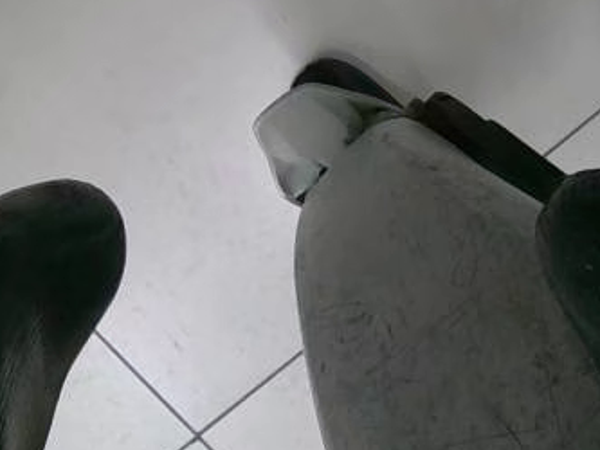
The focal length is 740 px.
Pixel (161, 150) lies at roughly 24.2 inches from the camera.
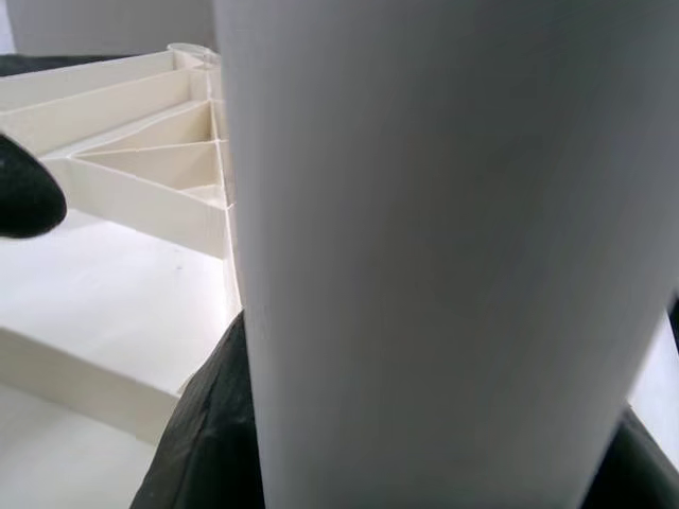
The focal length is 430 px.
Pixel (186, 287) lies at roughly 8.5 inches from the camera.
